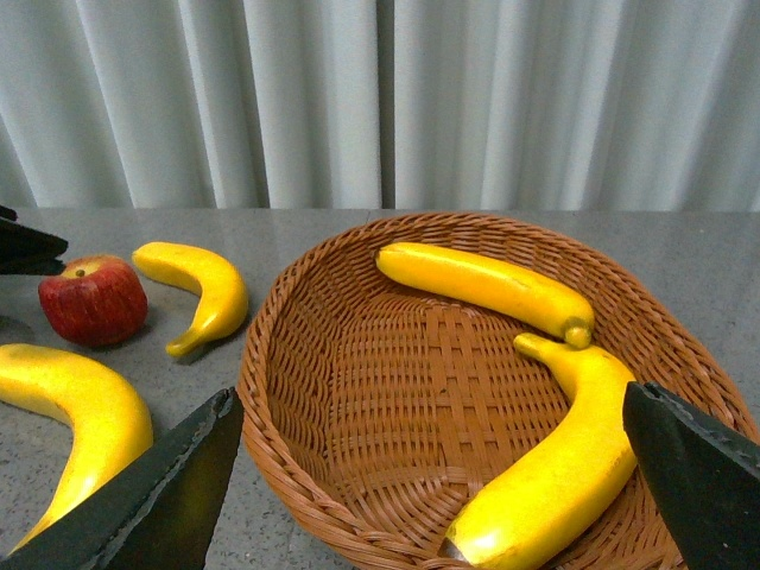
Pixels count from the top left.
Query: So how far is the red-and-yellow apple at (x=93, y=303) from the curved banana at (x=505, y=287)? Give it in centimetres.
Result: 30.8 centimetres
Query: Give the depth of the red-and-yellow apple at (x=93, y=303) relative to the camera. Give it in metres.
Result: 0.347 metres
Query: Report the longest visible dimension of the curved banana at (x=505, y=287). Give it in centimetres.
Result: 17.5 centimetres
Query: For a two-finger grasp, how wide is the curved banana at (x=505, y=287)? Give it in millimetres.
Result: 38 millimetres
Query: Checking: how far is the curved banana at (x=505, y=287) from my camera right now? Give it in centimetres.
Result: 36.2 centimetres
